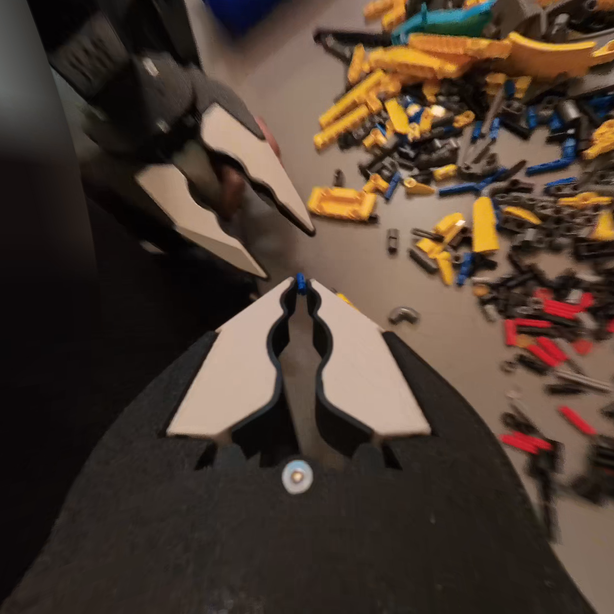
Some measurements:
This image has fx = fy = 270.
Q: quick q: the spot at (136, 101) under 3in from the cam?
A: no
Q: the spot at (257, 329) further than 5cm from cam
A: yes
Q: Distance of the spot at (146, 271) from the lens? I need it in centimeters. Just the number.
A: 25.5
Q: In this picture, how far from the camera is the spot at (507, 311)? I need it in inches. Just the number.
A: 6.6
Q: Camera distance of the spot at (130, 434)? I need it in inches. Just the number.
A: 2.5
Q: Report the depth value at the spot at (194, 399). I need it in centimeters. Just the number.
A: 7.1
